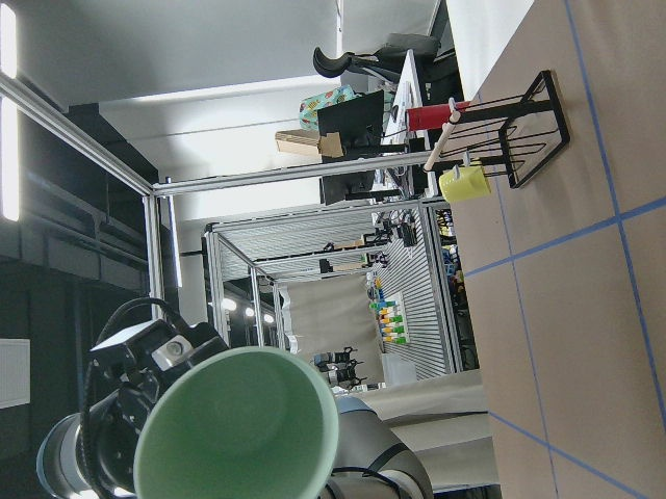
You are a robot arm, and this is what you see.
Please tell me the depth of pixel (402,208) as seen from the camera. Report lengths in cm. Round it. 212 centimetres
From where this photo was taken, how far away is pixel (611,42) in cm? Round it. 63 centimetres
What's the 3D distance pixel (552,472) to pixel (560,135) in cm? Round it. 69 centimetres
